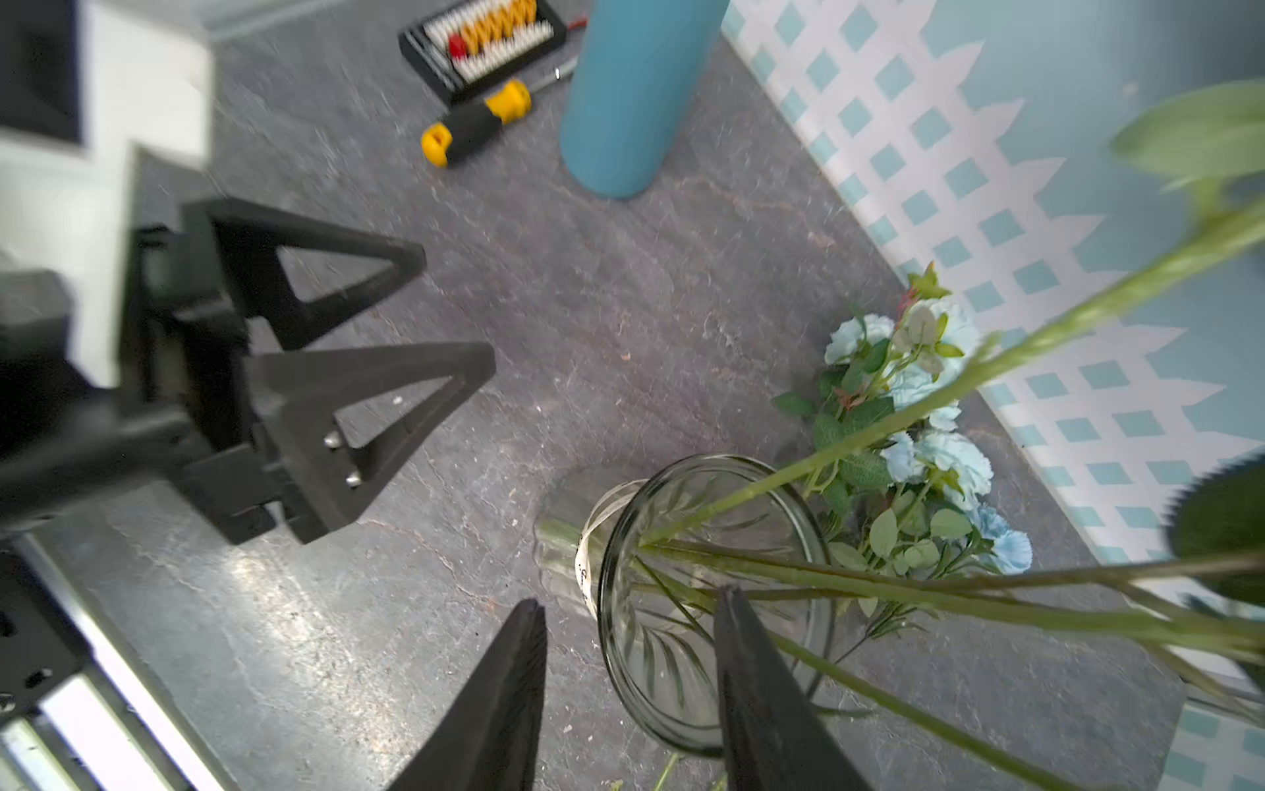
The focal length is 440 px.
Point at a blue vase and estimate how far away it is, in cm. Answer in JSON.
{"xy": [647, 39], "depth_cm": 28.7}
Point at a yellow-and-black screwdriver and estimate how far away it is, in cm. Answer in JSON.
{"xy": [472, 122], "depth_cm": 37.2}
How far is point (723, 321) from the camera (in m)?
0.442
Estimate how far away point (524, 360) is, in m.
0.377
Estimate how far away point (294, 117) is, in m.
0.359
